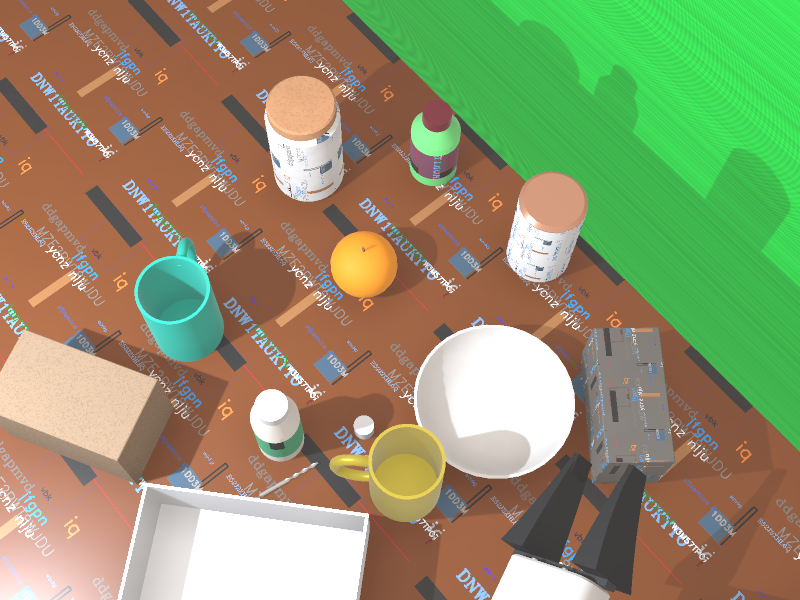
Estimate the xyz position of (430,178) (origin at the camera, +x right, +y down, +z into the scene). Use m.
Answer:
(0.032, -0.129, 1.180)

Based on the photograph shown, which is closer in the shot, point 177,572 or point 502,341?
point 177,572

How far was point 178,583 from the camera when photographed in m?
1.02

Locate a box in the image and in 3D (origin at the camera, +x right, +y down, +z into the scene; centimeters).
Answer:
(626,404), at (20.8, 9.6, 101.9)

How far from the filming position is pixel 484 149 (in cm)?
121.3

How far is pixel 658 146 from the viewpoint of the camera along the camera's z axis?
141.9 centimetres

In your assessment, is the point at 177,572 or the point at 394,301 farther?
the point at 394,301

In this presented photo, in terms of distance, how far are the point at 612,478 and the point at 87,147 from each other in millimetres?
656

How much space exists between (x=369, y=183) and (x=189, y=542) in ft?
1.38

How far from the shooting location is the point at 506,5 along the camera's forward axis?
4.928 ft

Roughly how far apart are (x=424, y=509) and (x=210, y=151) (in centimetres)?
46.1

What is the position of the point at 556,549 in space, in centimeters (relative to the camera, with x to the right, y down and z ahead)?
(12.9, 20.6, 91.5)

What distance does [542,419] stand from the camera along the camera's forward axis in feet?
3.55

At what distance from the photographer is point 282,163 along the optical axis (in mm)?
1118

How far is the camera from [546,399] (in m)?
1.09

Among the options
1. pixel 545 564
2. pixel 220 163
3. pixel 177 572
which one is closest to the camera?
pixel 545 564

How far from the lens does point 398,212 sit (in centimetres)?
118.1

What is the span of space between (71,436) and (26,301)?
0.683 feet
